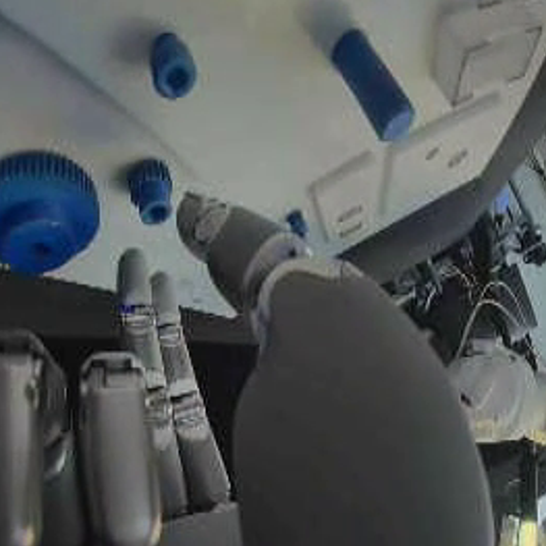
<question>Camera distance of pixel <387, 162>? Answer in a sentence.</question>
<answer>Pixel <387, 162> sits about 21.7 centimeters away.</answer>
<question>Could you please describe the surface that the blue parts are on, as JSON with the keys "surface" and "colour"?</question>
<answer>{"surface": "flat, smooth board or panel", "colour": "white or light grey"}</answer>
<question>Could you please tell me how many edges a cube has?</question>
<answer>12 edges</answer>
<question>The small blue peg at <150, 187> — depth? Answer in a sentence.</question>
<answer>I'd say 12.2 centimeters.</answer>
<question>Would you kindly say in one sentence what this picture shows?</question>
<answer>A grey robotic hand reaches toward a pale board holding several blue parts, including a toothed gear and cylindrical pegs, with cables and equipment in the background.</answer>
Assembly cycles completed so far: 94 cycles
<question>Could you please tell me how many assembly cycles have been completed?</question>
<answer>94 cycles</answer>
